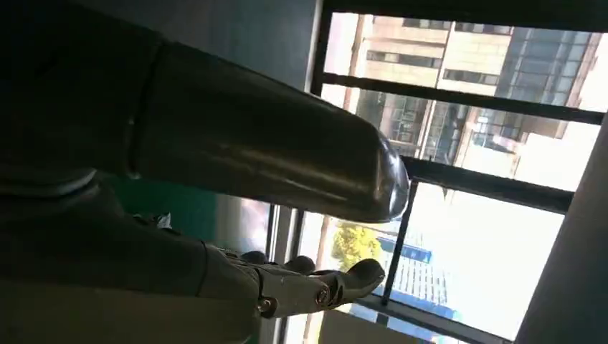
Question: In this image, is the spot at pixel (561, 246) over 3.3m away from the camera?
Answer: no

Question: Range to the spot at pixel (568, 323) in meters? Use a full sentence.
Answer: The picture puts the spot at pixel (568, 323) at a depth of 1.45m.

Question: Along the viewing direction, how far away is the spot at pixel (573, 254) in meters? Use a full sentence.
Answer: From the viewpoint of this photo, the spot at pixel (573, 254) is 1.41m away.

